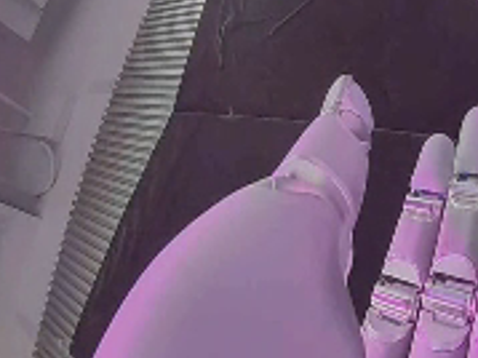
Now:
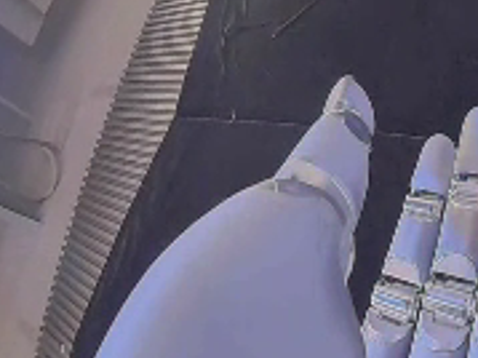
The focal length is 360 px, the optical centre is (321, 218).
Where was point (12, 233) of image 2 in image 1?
[10, 228]
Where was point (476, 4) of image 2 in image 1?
[473, 1]
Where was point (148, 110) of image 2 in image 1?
[145, 105]
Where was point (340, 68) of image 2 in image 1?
[338, 66]
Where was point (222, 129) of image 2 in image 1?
[221, 125]
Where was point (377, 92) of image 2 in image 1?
[375, 90]
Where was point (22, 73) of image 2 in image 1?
[20, 68]
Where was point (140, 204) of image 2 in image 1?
[138, 199]
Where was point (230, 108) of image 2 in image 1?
[229, 103]
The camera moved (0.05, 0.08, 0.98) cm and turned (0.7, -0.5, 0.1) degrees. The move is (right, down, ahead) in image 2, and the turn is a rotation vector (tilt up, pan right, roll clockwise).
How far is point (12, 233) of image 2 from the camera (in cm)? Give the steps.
Same point in image 1: (10, 228)
Lens distortion: too large to triangulate
Estimated depth ≈ 146.4 cm
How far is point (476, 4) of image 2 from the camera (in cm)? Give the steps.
Same point in image 1: (473, 1)
Lens distortion: too large to triangulate
Estimated depth ≈ 79.7 cm
